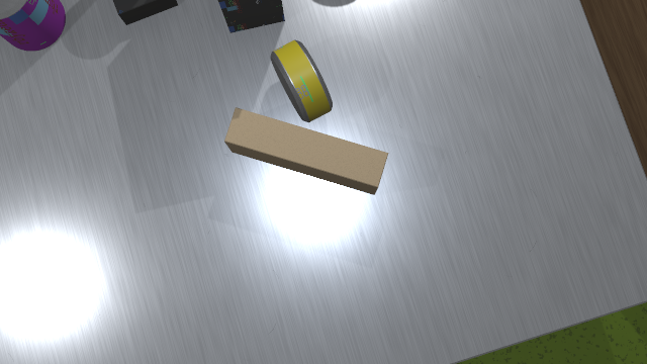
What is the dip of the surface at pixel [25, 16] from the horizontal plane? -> 90 deg
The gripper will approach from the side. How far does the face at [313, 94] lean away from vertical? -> 51 deg
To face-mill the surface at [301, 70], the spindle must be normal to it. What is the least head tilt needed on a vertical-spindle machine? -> 1 deg
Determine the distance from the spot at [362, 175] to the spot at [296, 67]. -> 12.9 cm
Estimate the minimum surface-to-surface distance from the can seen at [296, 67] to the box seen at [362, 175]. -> 1.2 cm
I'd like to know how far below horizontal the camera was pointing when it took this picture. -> 82 deg
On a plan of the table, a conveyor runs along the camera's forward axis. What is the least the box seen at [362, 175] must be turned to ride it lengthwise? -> 71 deg
